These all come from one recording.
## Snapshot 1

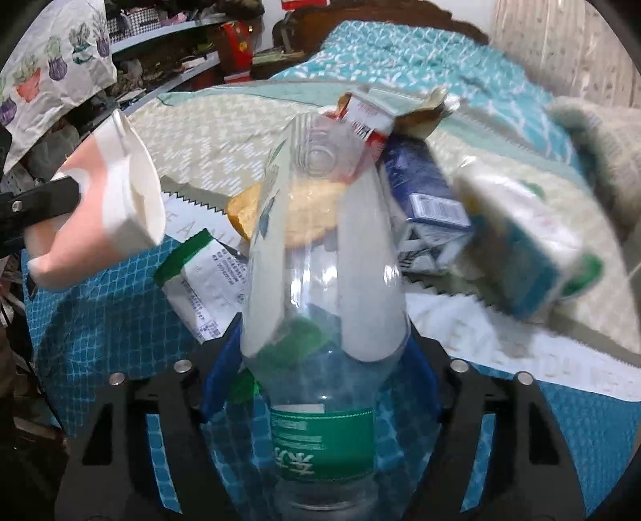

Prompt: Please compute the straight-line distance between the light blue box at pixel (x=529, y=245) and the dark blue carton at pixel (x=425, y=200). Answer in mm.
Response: About 72 millimeters, straight-line.

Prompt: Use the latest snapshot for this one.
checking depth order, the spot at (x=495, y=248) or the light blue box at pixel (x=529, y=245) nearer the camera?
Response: It's the light blue box at pixel (x=529, y=245).

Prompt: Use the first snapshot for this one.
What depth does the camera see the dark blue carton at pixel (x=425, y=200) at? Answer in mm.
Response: It's 140 millimeters away.

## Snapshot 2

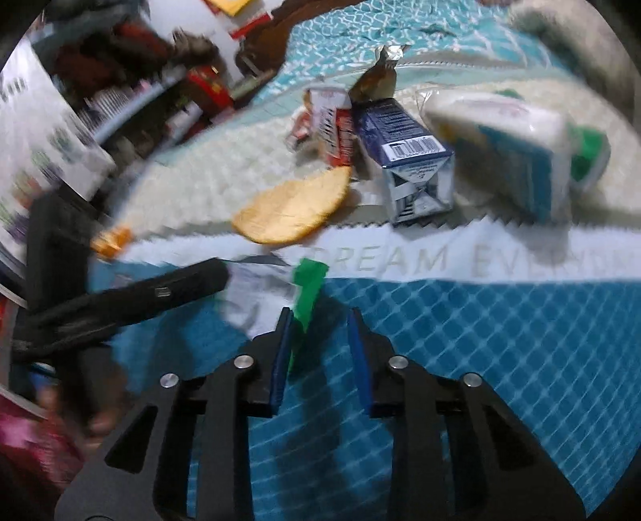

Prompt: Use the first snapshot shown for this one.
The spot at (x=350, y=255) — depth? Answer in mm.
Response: The depth is 96 millimeters.

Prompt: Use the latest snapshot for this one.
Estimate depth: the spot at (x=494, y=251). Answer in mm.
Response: The camera is 126 millimeters from the spot at (x=494, y=251).

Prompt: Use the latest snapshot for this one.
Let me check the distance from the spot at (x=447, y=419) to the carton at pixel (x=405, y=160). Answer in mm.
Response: Around 127 millimeters.

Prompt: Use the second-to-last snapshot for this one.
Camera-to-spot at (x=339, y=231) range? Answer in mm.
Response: 101 millimeters, roughly.

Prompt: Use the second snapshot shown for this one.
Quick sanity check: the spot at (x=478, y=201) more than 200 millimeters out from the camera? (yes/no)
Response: no

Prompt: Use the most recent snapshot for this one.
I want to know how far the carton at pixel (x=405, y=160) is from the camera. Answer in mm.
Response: It's roughly 126 millimeters from the lens.

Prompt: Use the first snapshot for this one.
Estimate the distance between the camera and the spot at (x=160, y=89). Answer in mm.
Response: Looks like 903 millimeters.

